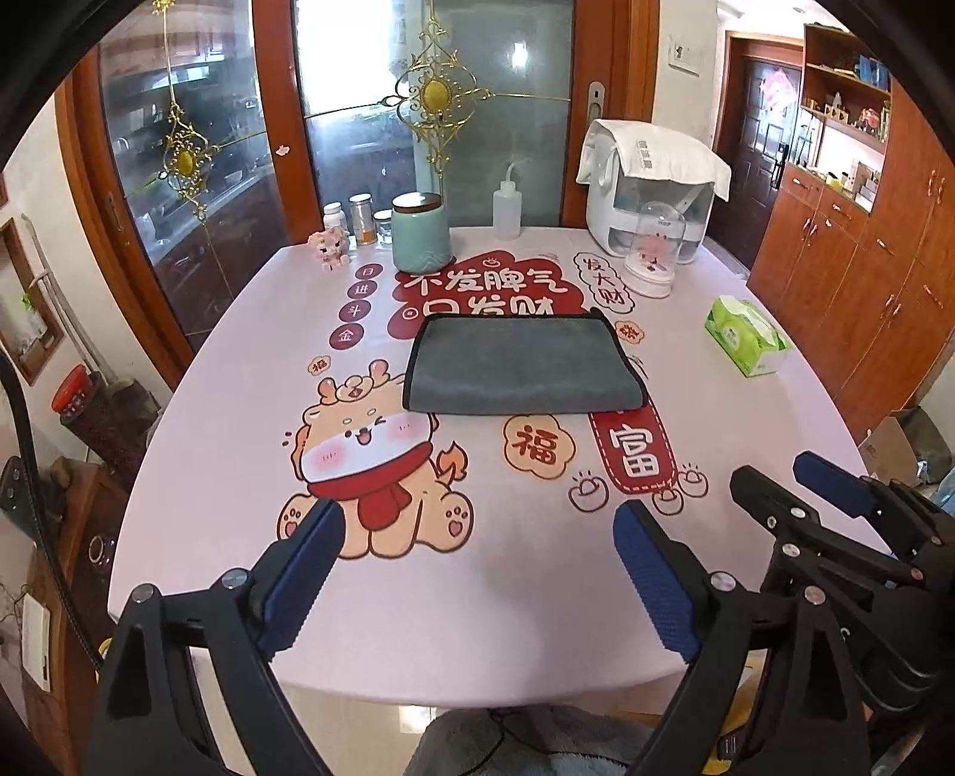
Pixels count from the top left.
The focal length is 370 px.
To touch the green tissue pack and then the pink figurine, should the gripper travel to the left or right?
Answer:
Left.
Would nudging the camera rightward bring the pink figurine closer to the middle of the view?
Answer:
No.
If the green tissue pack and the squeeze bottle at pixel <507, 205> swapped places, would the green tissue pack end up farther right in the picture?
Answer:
No.
